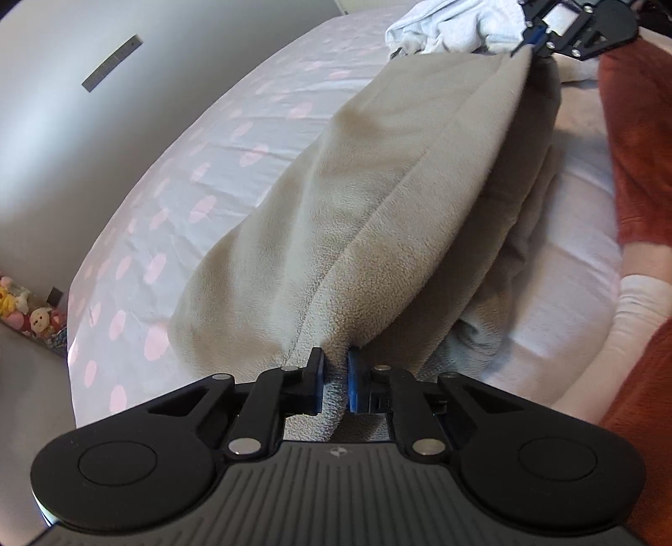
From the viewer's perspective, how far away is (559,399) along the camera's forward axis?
19.5cm

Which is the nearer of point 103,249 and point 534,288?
point 534,288

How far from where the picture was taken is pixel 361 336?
148mm

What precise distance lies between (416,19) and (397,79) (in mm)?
373

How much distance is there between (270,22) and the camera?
154.3cm

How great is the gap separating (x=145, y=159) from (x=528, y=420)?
6.696 feet

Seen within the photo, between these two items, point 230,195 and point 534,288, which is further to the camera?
point 230,195

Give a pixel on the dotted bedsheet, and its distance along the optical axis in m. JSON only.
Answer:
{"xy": [219, 167], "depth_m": 0.610}

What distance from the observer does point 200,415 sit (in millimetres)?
73

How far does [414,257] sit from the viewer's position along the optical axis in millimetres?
158

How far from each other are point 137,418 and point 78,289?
1068 mm

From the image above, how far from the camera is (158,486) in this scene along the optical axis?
4.3cm

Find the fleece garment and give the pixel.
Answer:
(378, 201)

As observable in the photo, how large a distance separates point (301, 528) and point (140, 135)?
202.6cm

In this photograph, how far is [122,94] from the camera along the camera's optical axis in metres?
1.236

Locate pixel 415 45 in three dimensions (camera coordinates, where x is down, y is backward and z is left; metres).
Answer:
(-0.512, -0.525, -0.165)

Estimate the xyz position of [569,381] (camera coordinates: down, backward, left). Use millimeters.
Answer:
(81, -196, -188)

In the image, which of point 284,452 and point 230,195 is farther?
point 230,195

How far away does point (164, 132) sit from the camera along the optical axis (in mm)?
1517
